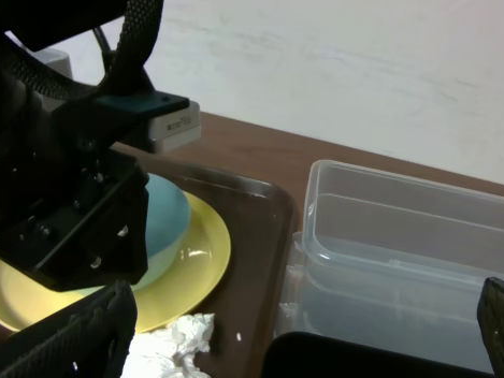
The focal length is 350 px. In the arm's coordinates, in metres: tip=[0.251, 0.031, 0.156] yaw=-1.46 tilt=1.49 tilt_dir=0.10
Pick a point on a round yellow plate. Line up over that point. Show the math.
Round yellow plate: at (17, 302)
Spot straight below the gripper: below the picture
Gap right in the picture ≈ -0.177 m
Gap up in the picture ≈ 0.105 m
Picture right, in the arm's axes = (cos(yaw), sin(yaw)) = (cos(-1.46), sin(-1.46)) = (0.111, -0.994)
Picture up, in the arm's axes = (-sin(yaw), cos(yaw)) = (0.994, 0.111)
Move = gap right × picture right + gap up × picture up = -0.177 × (0.111, -0.994) + 0.105 × (0.994, 0.111) = (0.085, 0.188) m
Goal = tip + move = (0.251, 0.031) + (0.085, 0.188) = (0.336, 0.219) m
Distance to move = √(0.085² + 0.188²) = 0.206 m
Lined up to begin with (within 0.02 m)? 0.206 ≥ 0.02, so no
